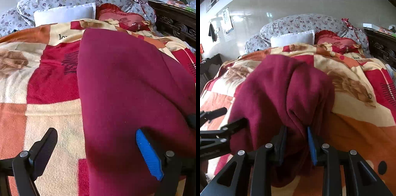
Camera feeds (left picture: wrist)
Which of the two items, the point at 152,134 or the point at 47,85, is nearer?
the point at 152,134

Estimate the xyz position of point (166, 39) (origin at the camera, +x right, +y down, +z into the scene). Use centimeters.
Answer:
(36.7, -31.1, 51.0)

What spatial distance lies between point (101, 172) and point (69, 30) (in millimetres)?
442

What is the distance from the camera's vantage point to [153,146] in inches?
3.12

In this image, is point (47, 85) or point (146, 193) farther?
point (47, 85)

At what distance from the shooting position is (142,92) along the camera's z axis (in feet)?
0.420

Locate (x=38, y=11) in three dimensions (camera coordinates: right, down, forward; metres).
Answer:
(-0.398, -0.584, 0.573)

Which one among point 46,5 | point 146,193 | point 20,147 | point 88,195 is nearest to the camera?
point 146,193

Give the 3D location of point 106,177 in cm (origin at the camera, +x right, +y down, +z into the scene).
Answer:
(0.8, 7.4, 9.5)

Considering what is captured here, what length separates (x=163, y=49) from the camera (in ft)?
1.327

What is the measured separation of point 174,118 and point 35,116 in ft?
0.623

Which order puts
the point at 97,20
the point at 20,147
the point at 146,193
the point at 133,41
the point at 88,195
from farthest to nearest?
the point at 97,20
the point at 133,41
the point at 20,147
the point at 88,195
the point at 146,193

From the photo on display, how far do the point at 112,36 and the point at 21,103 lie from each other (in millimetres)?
196

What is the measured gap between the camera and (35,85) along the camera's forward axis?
19.2cm

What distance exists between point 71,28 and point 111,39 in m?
0.284

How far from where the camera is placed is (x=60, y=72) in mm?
220

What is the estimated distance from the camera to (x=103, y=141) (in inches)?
4.26

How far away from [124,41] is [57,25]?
13.77 inches

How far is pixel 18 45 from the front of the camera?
0.304m

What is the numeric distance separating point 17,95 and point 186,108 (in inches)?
10.56

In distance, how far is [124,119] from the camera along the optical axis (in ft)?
0.378

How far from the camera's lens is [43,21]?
57.3cm

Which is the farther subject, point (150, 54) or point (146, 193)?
point (150, 54)
